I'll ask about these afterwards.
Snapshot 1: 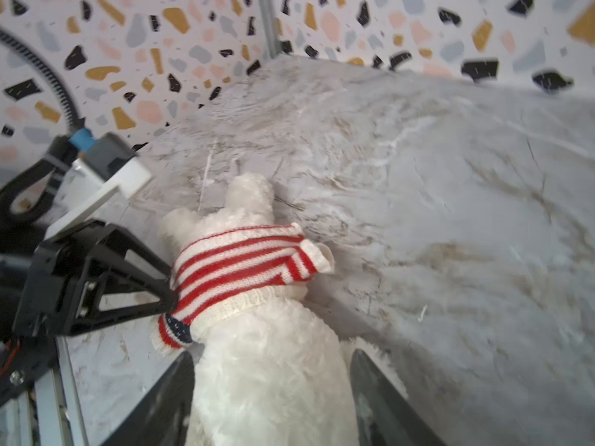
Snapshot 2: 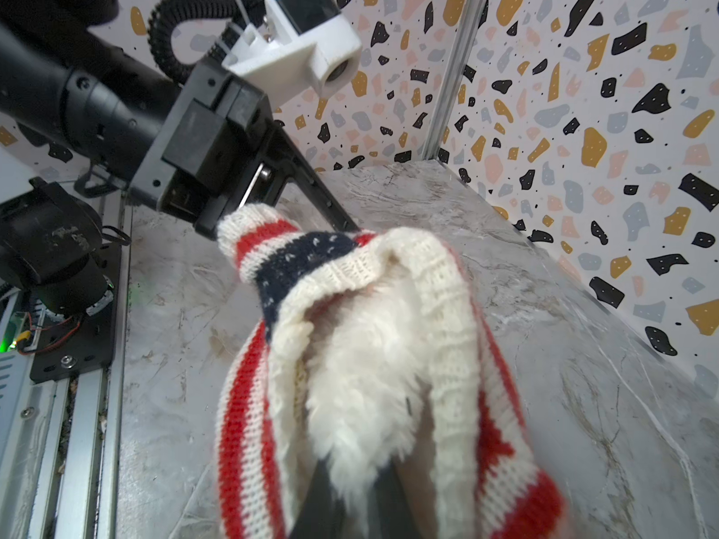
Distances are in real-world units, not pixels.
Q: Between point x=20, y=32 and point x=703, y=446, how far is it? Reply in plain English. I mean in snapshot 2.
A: Around 27.9 inches, point to point.
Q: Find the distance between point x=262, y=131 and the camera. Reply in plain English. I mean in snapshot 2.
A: Around 5.8 inches.
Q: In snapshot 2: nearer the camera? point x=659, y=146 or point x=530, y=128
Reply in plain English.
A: Pretty sure it's point x=659, y=146.
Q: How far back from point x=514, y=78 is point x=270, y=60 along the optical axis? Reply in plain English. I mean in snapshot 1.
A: 11.5 inches more distance.
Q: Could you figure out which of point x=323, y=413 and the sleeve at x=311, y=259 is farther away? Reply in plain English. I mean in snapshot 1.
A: That would be the sleeve at x=311, y=259.
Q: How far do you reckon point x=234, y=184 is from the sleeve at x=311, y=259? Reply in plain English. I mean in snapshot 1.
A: They're about 6.3 inches apart.
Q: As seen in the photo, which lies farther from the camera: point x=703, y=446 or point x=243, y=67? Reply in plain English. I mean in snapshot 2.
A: Point x=703, y=446 lies farther out.
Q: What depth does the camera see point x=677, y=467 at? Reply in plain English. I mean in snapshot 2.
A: The depth is 14.5 inches.
